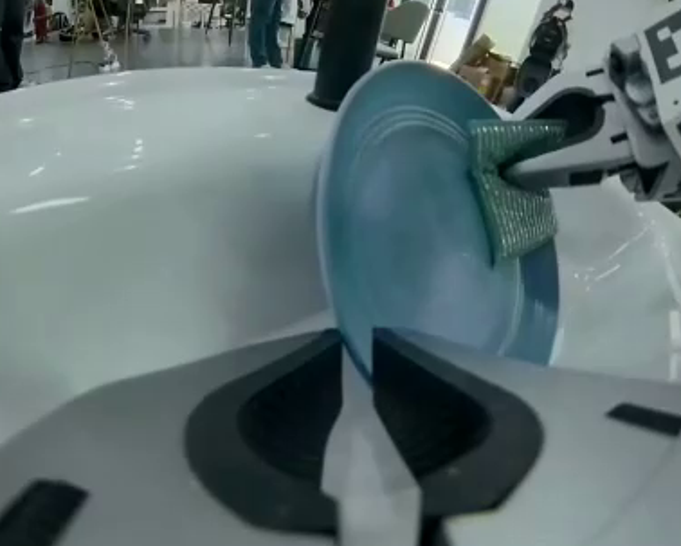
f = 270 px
Query: Checking: how far is point 427,33 from my camera right now?
Result: 2.95 metres
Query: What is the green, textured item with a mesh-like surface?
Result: It is a scrubbing sponge or pad.
Query: Check whether the distance from the camera to the scrubber at 517,211 exceeds 0.1 metres.
Result: yep
Query: what depth is point 552,0 at
Result: 1.46 metres
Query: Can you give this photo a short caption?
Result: Robot scrubbing a dish
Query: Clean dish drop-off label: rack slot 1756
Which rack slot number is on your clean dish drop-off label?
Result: Slot 1756
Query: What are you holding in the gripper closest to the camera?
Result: A blue plate
